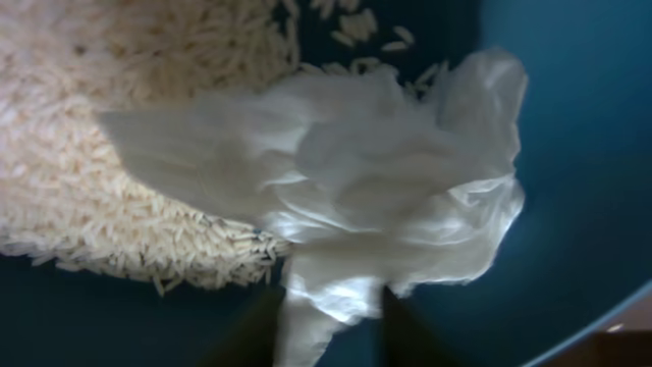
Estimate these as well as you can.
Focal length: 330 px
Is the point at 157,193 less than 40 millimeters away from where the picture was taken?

no

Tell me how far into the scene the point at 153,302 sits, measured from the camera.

approximately 105 millimeters

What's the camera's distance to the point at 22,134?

approximately 76 millimeters

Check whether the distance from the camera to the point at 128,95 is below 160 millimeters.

yes

